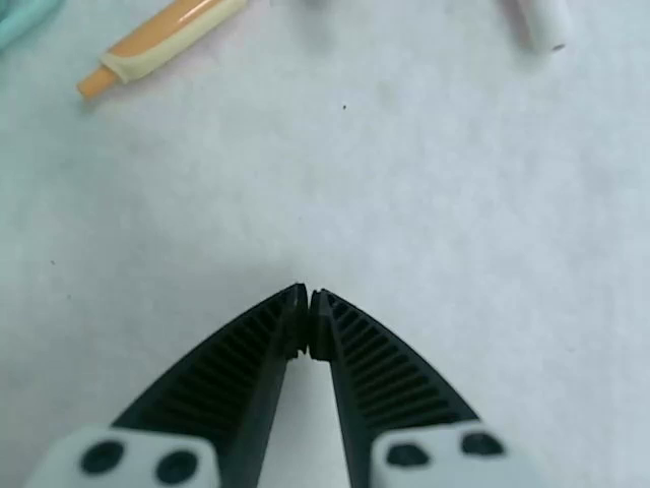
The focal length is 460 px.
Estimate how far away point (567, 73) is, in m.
0.15
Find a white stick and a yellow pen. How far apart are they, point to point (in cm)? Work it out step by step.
White stick: at (546, 15), depth ≈ 14.4 cm
Yellow pen: at (186, 20), depth ≈ 14.3 cm
Difference across the image ≈ 11.2 cm
Depth difference = 14.4 − 14.3 = 0.1 cm
Straight-line distance = √(difference across the image² + depth difference²) = √(11.2² + 0.1²) = 11.2 cm
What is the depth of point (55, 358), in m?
0.15
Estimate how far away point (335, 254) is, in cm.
14.6
